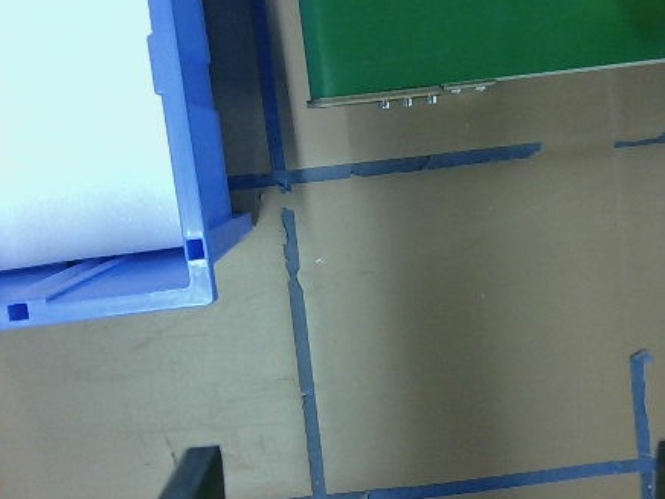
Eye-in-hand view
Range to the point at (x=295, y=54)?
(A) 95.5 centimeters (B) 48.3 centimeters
B
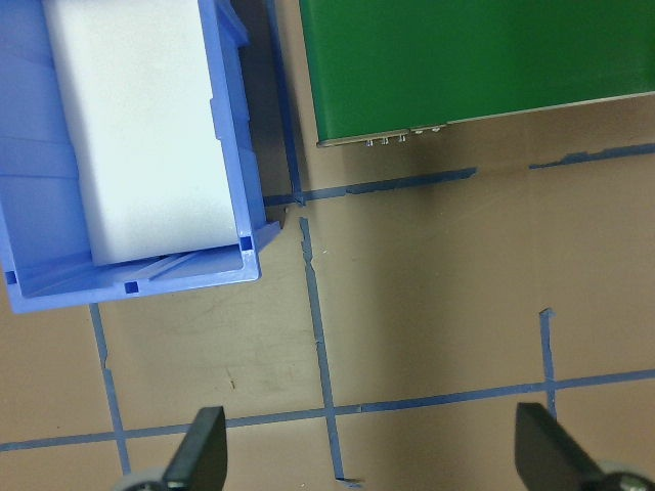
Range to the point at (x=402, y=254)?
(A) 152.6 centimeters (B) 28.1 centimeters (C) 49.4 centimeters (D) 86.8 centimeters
C
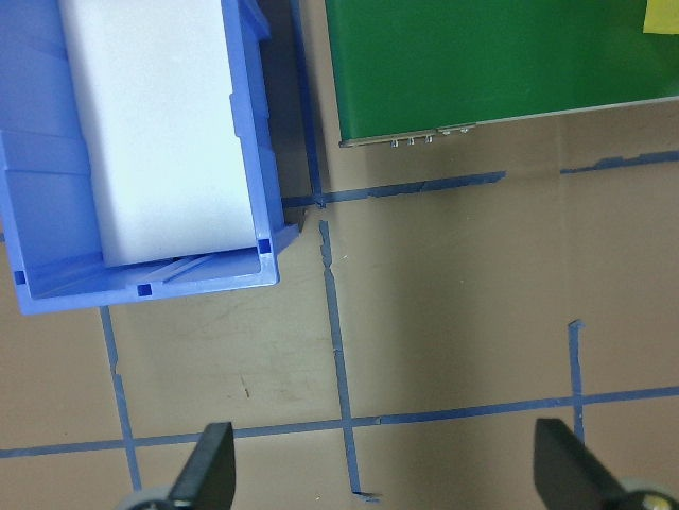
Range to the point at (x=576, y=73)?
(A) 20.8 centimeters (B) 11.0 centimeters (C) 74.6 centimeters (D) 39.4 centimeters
D
